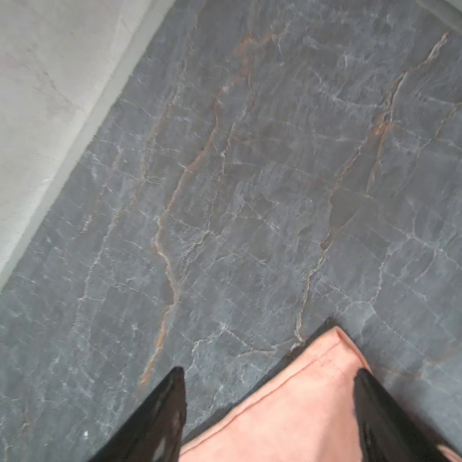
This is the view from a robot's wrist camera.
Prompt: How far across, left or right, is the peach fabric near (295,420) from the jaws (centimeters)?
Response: Roughly 1.7cm to the right for the peach fabric near (295,420).

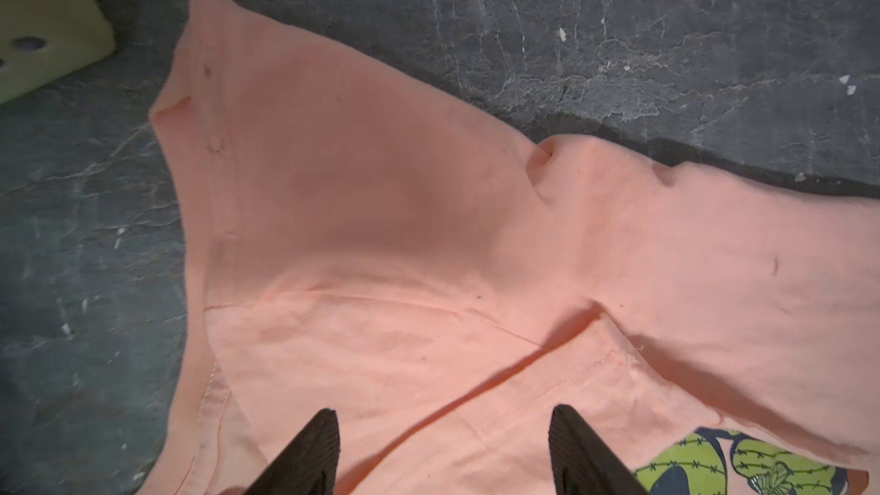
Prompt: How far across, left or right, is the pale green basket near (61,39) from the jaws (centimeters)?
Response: Roughly 14.3cm to the left for the pale green basket.

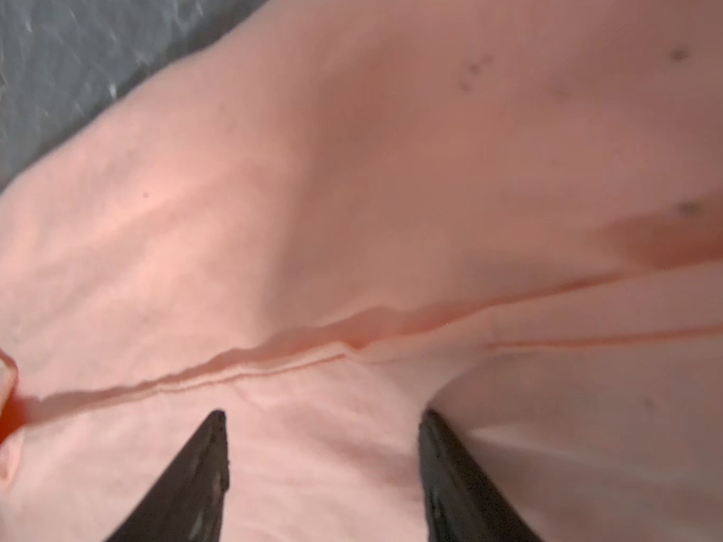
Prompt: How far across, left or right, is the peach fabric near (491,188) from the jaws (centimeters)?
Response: Roughly 3.9cm to the right for the peach fabric.

